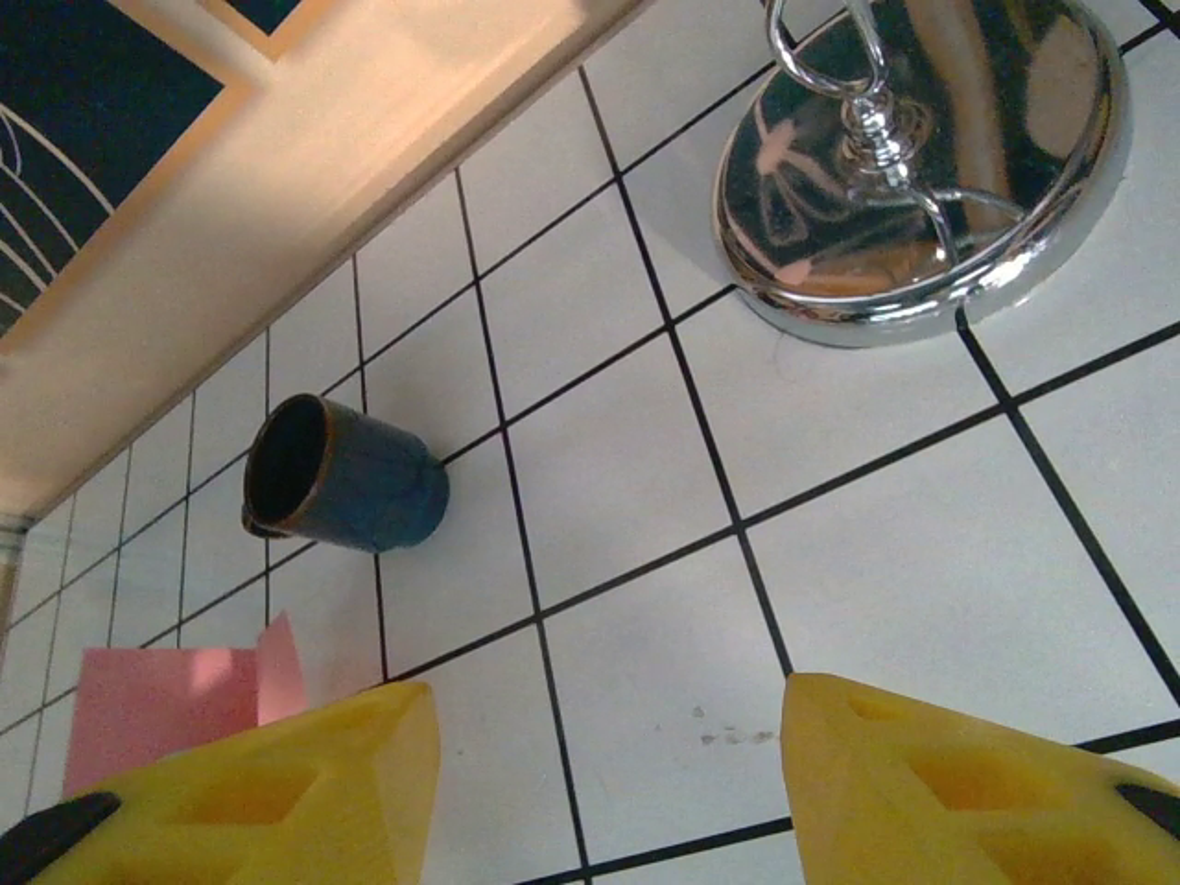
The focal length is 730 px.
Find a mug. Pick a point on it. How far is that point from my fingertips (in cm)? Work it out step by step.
Where the fingertips would meet: pixel (605, 719), depth ≈ 9.3 cm
Mug: pixel (342, 478), depth ≈ 31.5 cm
Ahead = object depth - fingertip depth = 31.5 - 9.3 = 22.2 cm
Right of the fingertips ≈ -10.9 cm
Down from the fingertips ≈ -2.2 cm
Total distance = √(ahead² + right² + down²) = √(22.2² + (-10.9)² + (-2.2)²) = 24.8 cm
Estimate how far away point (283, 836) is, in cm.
5.8
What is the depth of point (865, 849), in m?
0.065
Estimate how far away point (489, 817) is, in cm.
30.3
